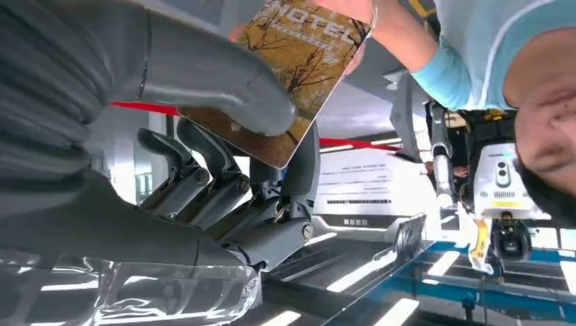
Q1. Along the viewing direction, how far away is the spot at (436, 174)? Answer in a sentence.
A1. Judging by eye, the spot at (436, 174) is 1.68 meters from the camera.

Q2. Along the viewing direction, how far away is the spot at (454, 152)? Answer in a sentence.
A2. Judging by eye, the spot at (454, 152) is 1.65 meters from the camera.

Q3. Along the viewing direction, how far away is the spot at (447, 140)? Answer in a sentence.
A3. Judging by eye, the spot at (447, 140) is 1.64 meters from the camera.

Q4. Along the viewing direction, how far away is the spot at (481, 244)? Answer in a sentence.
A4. Judging by eye, the spot at (481, 244) is 1.41 meters from the camera.

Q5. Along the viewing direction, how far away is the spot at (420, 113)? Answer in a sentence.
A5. Judging by eye, the spot at (420, 113) is 3.26 meters from the camera.

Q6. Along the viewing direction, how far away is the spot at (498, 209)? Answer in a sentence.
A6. Judging by eye, the spot at (498, 209) is 1.39 meters from the camera.

